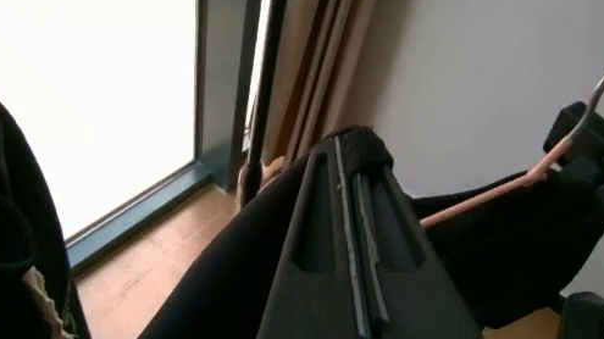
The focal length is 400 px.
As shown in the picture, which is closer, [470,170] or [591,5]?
[591,5]

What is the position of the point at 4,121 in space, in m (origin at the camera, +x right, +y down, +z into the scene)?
(-0.233, -0.038, 0.314)

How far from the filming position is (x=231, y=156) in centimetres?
149.7

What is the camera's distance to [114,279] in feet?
4.264

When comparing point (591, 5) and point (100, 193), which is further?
point (100, 193)

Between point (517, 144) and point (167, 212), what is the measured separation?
125.7 centimetres

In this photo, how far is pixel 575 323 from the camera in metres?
0.494

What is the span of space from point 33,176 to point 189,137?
1.259 meters

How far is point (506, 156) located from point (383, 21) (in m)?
0.613

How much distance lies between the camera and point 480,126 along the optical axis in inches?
51.39

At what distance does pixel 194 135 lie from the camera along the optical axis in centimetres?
154.6

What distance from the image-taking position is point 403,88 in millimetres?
1388

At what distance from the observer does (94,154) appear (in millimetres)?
1279

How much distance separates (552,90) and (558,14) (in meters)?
0.216

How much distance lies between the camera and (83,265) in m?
1.285

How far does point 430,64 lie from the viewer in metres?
1.291

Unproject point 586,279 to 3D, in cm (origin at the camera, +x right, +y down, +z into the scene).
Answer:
(100.9, 39.2, 135.7)

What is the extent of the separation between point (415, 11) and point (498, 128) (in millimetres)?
467

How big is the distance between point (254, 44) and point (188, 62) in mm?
281

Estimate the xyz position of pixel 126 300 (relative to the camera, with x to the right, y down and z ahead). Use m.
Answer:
(-0.552, 0.413, 1.259)

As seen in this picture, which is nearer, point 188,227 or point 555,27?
point 555,27
